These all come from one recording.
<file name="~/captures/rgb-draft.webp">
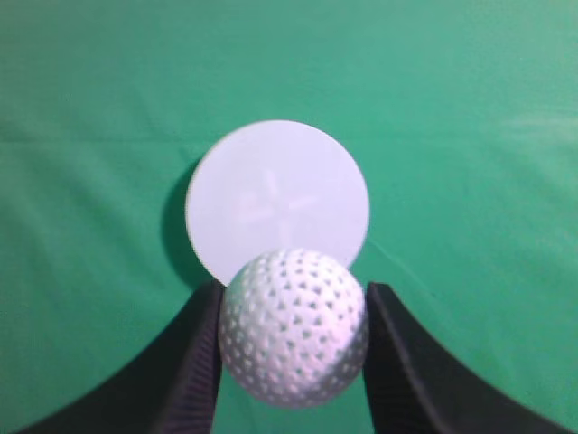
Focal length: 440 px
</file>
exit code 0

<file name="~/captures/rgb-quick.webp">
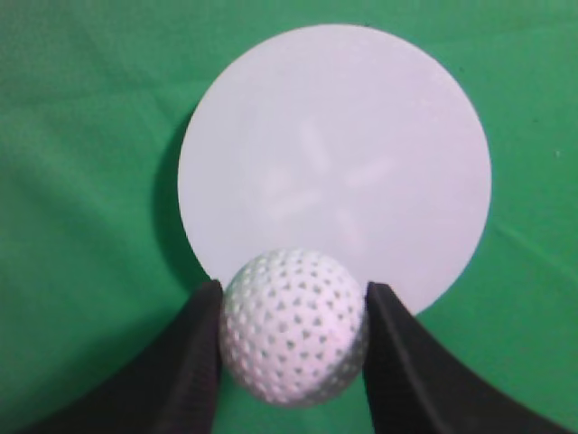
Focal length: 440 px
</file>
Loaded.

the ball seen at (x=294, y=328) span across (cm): 3.4
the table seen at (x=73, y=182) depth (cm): 20.7
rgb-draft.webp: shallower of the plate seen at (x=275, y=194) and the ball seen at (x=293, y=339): ball
